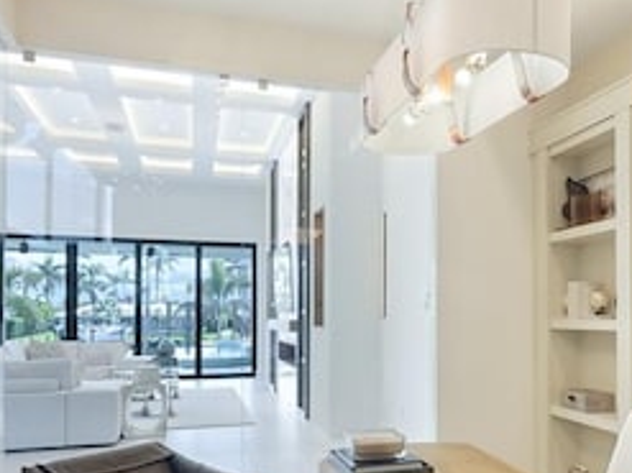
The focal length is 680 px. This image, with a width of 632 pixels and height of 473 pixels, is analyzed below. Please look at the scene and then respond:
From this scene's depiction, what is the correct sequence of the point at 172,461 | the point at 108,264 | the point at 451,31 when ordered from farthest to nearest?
the point at 108,264
the point at 172,461
the point at 451,31

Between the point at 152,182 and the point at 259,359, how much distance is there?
4.17 ft

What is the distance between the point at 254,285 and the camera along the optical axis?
15.4 feet

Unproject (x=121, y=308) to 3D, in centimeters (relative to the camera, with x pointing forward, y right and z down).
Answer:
(431, -107, 44)

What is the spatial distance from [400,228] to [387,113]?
222 cm

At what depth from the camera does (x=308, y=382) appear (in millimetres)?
4554

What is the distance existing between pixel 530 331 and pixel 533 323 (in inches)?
2.1

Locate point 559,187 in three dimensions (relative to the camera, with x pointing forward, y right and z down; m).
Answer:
(4.13, 1.54, -0.31)

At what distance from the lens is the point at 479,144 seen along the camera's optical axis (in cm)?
422

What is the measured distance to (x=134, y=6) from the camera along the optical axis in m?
4.06

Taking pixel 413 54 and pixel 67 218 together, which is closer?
pixel 413 54

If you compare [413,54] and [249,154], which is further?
[249,154]

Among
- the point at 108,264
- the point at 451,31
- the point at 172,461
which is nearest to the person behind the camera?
the point at 451,31

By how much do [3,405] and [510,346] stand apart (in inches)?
109

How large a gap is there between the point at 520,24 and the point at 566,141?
237 centimetres

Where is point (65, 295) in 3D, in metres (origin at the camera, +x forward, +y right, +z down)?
(4.14, -1.31, 0.35)

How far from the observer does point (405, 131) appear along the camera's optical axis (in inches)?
99.3

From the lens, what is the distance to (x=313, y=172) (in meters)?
4.66

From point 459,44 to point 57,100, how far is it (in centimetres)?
307

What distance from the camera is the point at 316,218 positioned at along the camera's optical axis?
4654 millimetres

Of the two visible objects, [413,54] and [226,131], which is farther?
[226,131]

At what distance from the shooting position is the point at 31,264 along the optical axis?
13.2 ft

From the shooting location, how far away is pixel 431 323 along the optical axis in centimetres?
408
